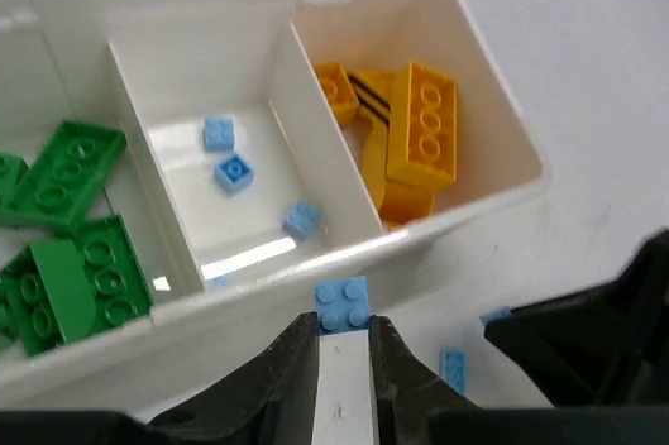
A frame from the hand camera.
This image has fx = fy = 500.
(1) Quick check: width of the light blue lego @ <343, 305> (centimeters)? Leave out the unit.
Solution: 1.5
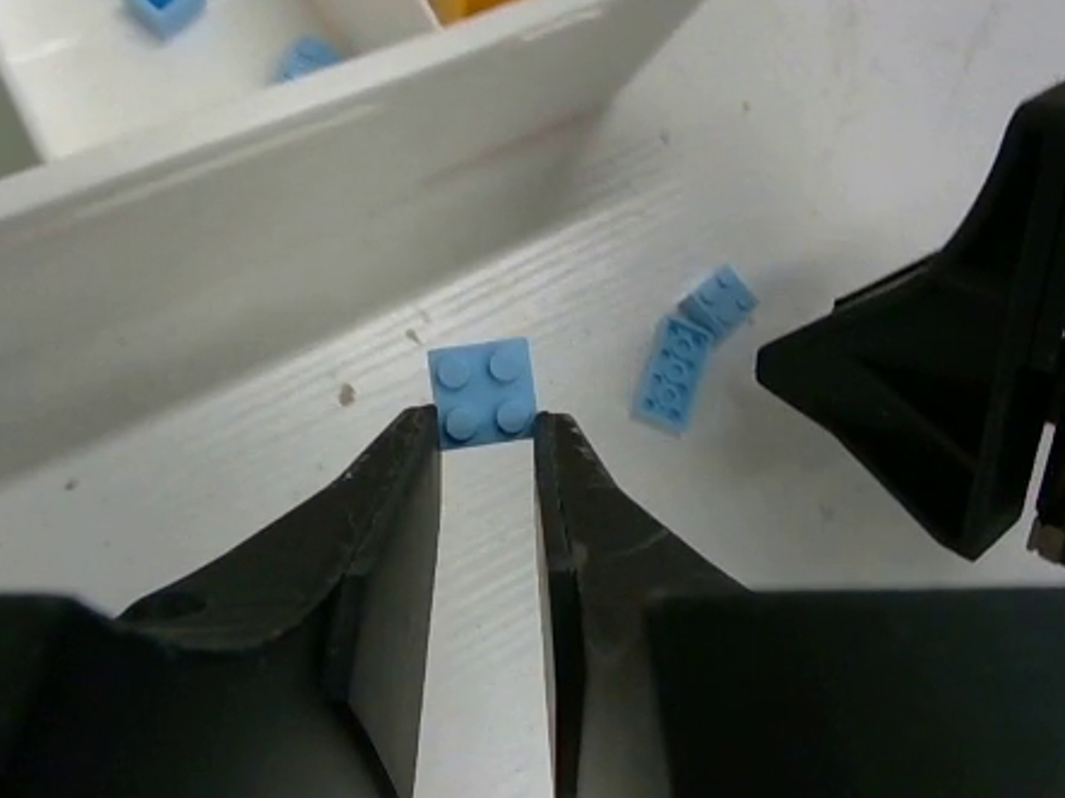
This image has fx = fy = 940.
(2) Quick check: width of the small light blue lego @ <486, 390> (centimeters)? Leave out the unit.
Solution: 1.6
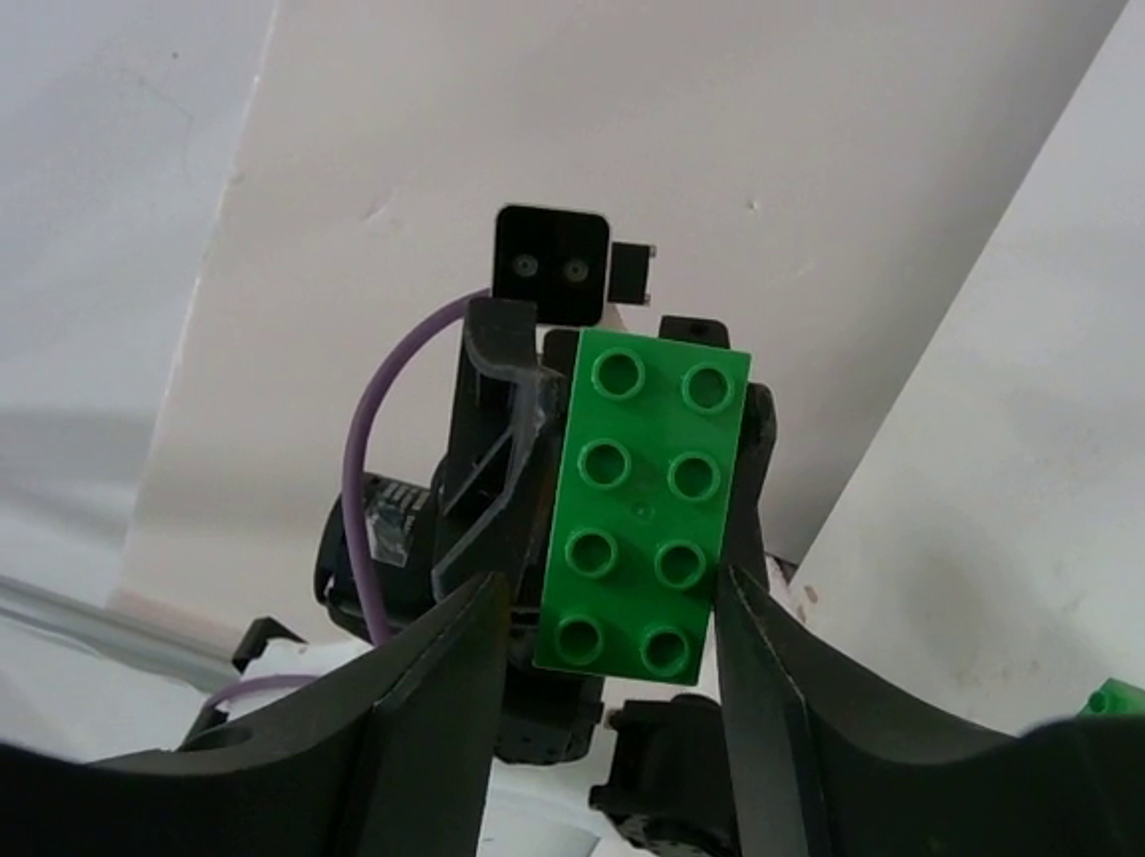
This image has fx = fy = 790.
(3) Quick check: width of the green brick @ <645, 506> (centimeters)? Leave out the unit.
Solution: 3.1
